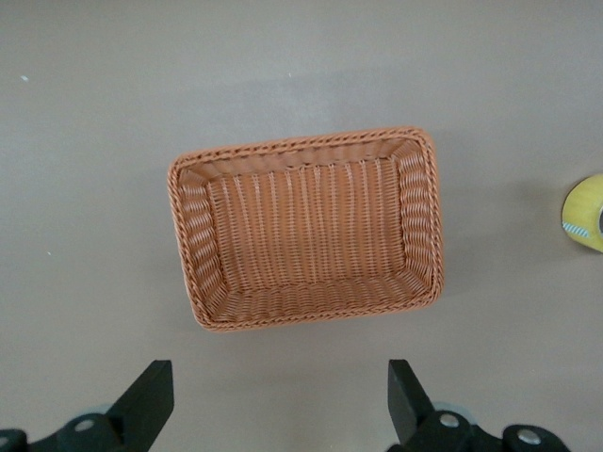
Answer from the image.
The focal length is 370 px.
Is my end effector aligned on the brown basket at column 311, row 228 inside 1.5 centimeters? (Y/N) N.
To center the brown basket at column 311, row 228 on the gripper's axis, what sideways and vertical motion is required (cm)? 2.0 centimeters right, 3.3 centimeters up.
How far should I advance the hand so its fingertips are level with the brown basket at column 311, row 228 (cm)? 36.7 centimeters.
